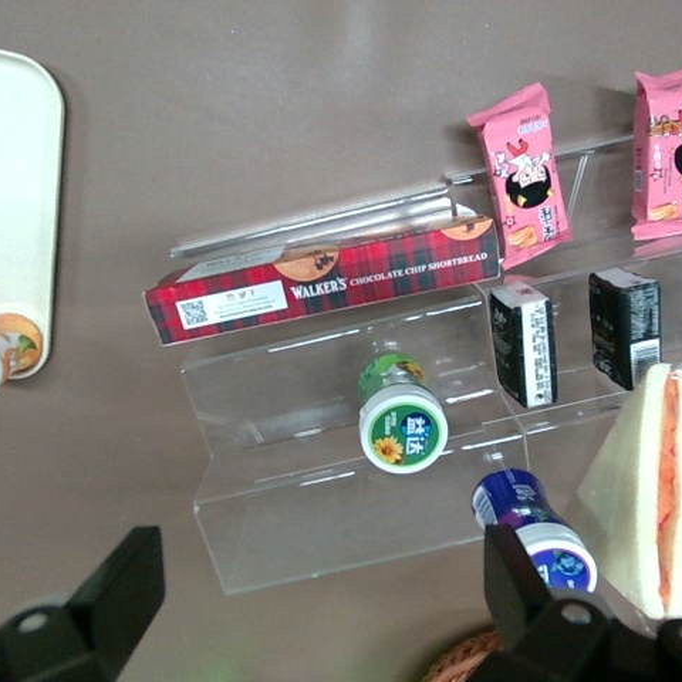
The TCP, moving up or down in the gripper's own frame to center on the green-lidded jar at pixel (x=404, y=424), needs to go 2.0 centimetres down.
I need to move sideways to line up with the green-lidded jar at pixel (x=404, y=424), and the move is 3.4 centimetres to the right.
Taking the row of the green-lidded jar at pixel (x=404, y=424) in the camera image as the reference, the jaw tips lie below it.
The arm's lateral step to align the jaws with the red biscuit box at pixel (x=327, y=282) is 1.5 centimetres to the left.
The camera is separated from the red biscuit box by 36.8 centimetres.
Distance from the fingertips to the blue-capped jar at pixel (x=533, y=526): 19.2 centimetres.
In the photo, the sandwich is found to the right of the gripper.
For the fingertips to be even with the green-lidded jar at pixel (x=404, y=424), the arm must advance 18.0 centimetres.
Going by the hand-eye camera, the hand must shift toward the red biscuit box up.
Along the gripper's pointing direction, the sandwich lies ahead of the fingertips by 15.2 centimetres.
